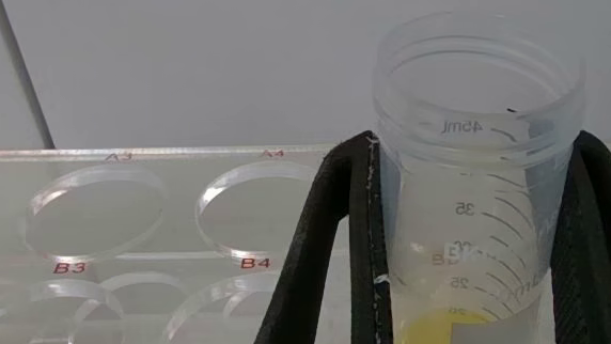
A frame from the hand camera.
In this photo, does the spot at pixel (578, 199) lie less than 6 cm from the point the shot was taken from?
no
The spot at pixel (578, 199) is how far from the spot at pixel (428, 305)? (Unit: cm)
about 3.2 cm
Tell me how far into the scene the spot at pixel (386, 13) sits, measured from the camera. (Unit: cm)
about 25.3 cm
